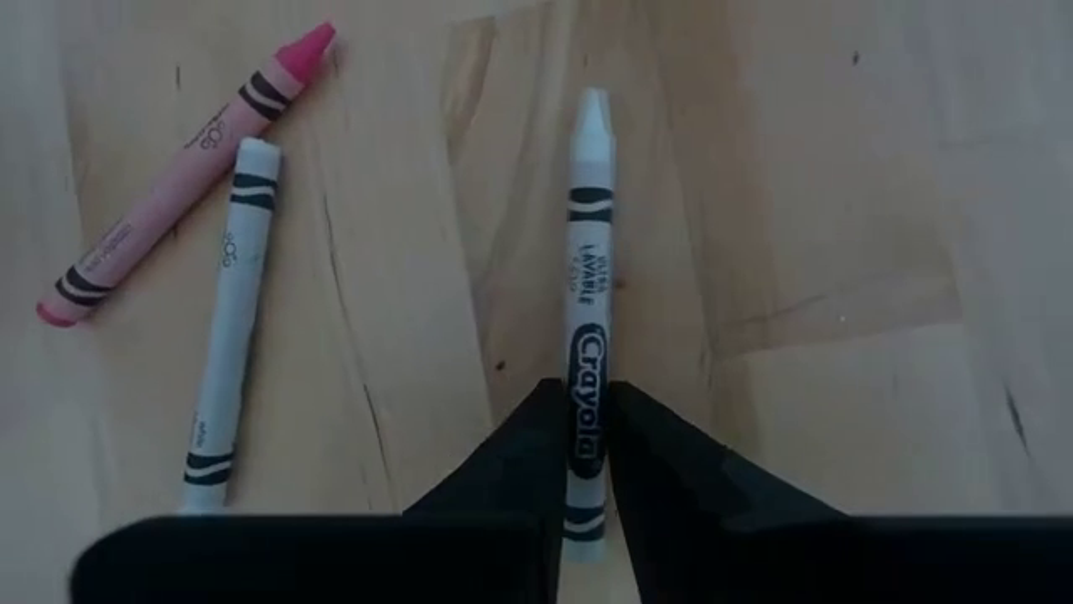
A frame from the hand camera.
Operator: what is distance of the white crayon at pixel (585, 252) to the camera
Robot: 10.8 cm
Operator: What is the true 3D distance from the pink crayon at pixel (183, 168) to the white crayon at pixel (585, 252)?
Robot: 9.1 cm
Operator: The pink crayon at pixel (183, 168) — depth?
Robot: 12.0 cm
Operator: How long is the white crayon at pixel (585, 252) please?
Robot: 9.5 cm
